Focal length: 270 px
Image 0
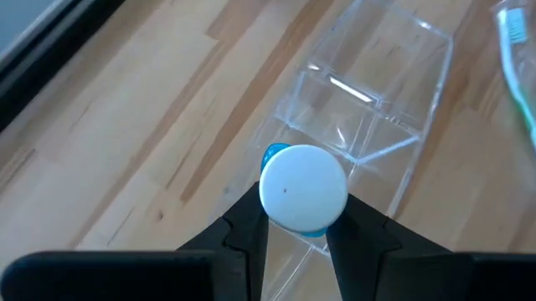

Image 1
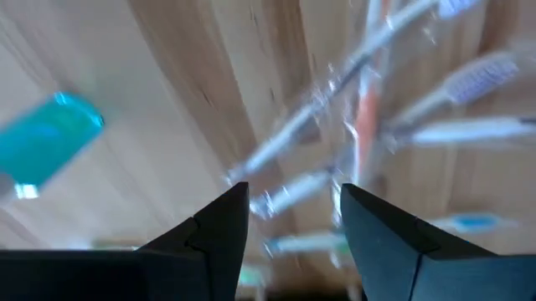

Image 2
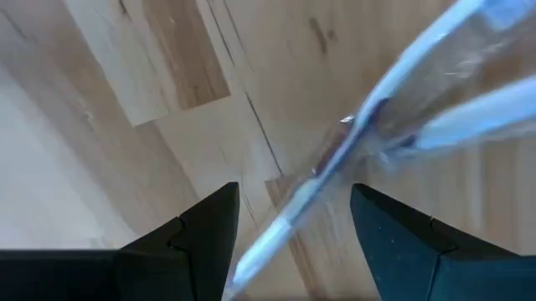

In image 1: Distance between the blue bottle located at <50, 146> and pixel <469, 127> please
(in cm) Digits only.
25.2

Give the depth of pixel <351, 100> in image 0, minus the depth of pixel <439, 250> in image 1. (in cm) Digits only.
14.2

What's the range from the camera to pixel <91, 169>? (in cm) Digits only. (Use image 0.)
18.4

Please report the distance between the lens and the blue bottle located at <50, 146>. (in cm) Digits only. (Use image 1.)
15.1

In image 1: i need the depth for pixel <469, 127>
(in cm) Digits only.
17.2

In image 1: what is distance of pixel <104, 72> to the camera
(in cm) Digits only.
16.5

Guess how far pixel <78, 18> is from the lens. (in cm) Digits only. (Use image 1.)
14.7

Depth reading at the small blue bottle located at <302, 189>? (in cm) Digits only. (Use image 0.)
7.1

